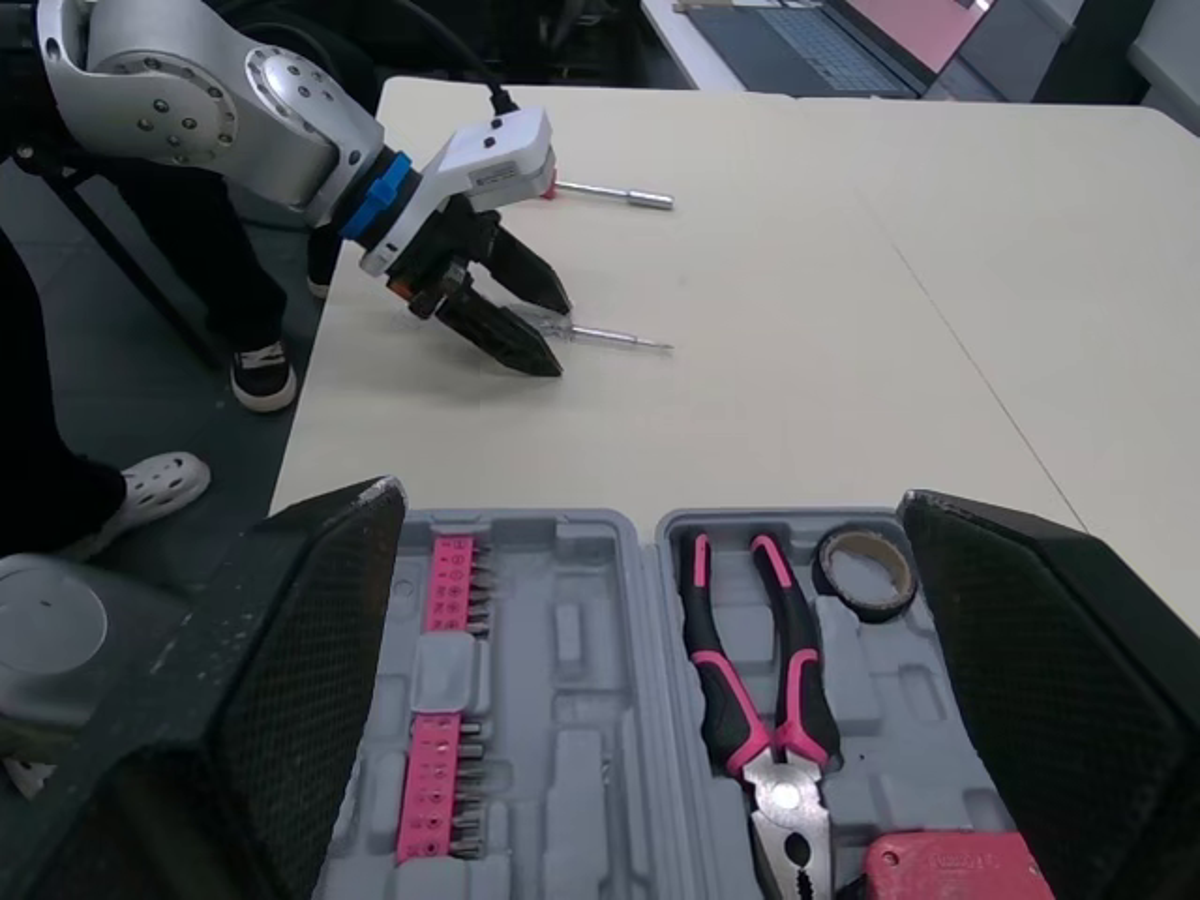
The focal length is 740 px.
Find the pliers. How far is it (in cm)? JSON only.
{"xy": [790, 816], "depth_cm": 24.0}
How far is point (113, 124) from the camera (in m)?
0.307
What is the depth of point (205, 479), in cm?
119.3
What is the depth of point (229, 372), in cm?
139.1
